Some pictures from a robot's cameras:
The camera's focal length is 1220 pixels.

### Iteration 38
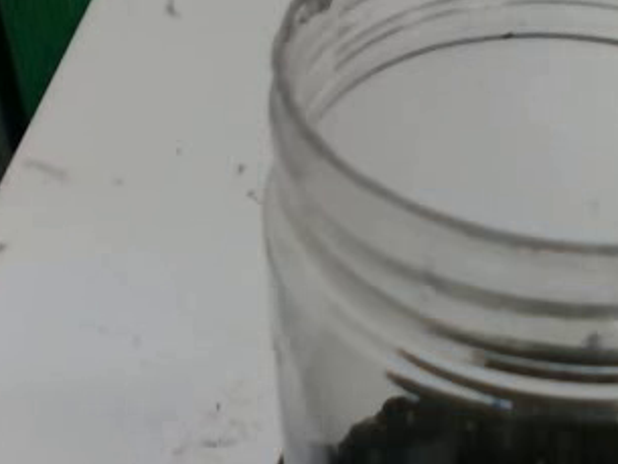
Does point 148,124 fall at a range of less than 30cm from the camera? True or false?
False

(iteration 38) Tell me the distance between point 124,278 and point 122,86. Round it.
Around 13cm


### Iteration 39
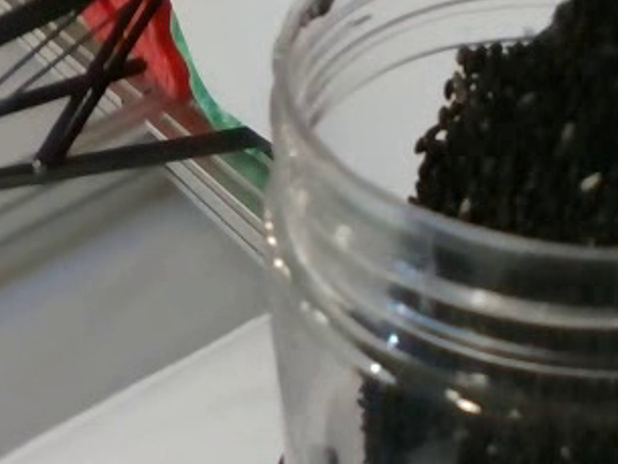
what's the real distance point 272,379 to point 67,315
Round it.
Around 21cm

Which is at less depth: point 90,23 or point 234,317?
Point 234,317

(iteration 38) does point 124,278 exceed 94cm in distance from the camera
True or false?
False

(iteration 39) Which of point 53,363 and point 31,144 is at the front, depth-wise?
Point 53,363

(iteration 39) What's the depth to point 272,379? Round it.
Around 88cm

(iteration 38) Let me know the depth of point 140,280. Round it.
Around 42cm

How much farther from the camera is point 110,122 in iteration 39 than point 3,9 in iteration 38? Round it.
30cm

